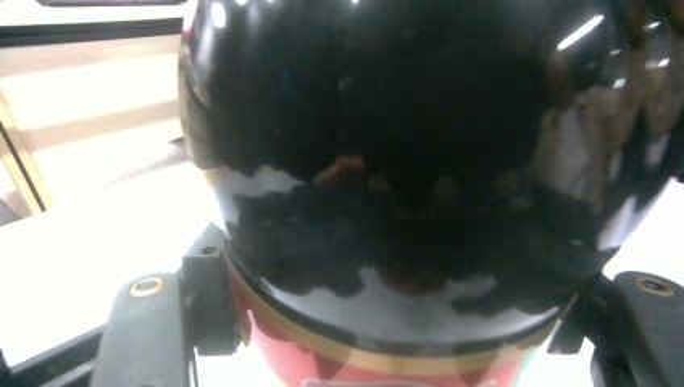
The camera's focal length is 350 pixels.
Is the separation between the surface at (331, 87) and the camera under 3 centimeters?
No
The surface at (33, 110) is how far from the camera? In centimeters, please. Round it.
The depth is 109 centimeters.
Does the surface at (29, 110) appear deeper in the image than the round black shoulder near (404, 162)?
Yes
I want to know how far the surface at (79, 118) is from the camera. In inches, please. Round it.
Looks like 47 inches.
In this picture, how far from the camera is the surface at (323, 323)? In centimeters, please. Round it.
Somewhere near 7 centimeters.
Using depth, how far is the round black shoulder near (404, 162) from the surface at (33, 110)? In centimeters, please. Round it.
I get 146 centimeters.
